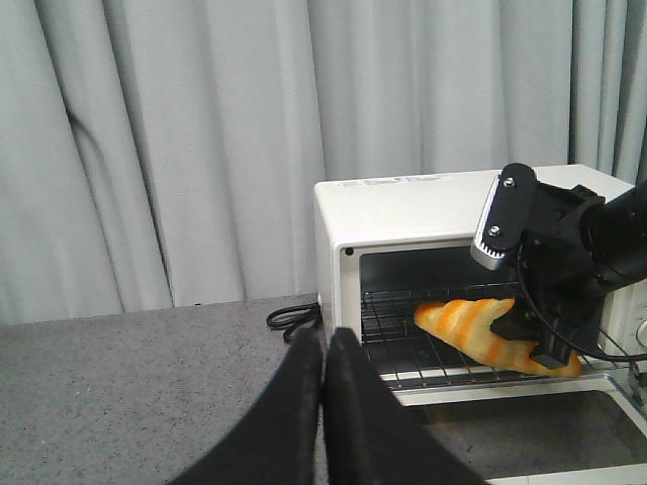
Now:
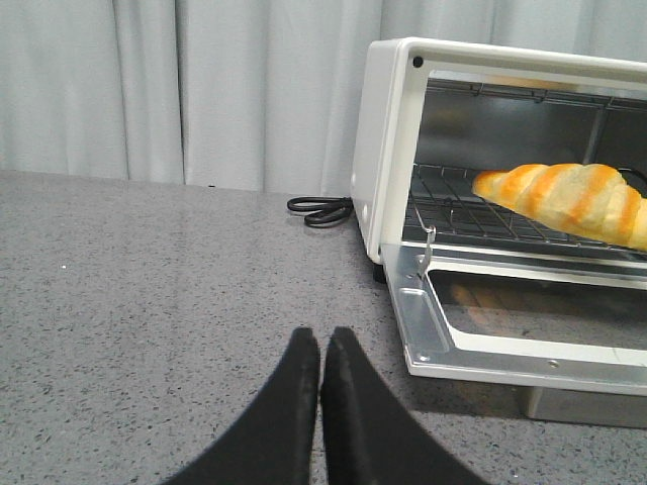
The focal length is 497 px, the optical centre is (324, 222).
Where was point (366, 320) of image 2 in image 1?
hidden
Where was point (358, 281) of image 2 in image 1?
hidden
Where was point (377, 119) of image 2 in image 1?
[327, 278]
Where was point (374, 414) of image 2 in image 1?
on the gripper
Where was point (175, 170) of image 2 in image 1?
[163, 296]
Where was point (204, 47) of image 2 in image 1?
[172, 194]
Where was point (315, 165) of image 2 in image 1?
[287, 269]
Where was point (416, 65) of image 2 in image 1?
[348, 253]
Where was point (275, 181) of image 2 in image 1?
[253, 287]
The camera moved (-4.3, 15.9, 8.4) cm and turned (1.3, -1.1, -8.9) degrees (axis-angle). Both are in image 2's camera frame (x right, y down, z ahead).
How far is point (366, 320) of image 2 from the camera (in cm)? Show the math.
Match in image 1: hidden, so can't triangulate
Depth by eye ≈ 37.7 cm
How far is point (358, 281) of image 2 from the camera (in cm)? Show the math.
Match in image 1: hidden, so can't triangulate
Depth by eye ≈ 44.1 cm
